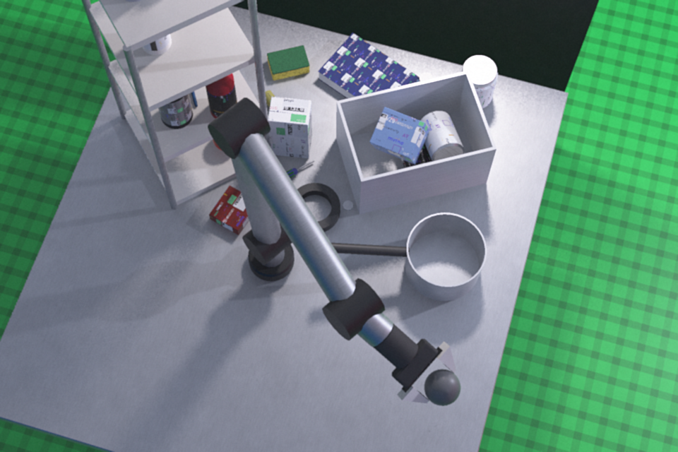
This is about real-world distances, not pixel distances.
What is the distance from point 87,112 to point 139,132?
0.797 meters

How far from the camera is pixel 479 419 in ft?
7.849

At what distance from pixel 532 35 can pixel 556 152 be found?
54.2 centimetres

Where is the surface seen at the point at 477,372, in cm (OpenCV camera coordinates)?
(29.4, 31.0, 243.3)

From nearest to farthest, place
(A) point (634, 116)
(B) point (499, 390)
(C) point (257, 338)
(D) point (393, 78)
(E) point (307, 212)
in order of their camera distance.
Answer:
(E) point (307, 212)
(C) point (257, 338)
(D) point (393, 78)
(B) point (499, 390)
(A) point (634, 116)

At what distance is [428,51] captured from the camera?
3087 millimetres

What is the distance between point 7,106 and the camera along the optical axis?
3.375 meters

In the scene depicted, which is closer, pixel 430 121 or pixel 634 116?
pixel 430 121

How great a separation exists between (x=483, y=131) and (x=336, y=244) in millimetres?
412

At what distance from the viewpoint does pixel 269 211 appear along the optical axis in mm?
2272

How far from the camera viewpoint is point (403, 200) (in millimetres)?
2574

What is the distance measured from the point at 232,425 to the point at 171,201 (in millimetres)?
514

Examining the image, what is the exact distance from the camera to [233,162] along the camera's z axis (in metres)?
2.119

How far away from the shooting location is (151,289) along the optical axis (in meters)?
2.501

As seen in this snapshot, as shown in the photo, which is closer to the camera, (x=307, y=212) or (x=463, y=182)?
(x=307, y=212)

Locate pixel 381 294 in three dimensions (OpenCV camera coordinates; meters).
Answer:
(0.093, 0.150, 2.500)

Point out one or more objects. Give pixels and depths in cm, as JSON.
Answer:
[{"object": "sponge", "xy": [288, 62], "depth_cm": 269.2}, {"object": "box", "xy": [400, 135], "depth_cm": 245.2}]

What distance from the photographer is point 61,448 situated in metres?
2.976
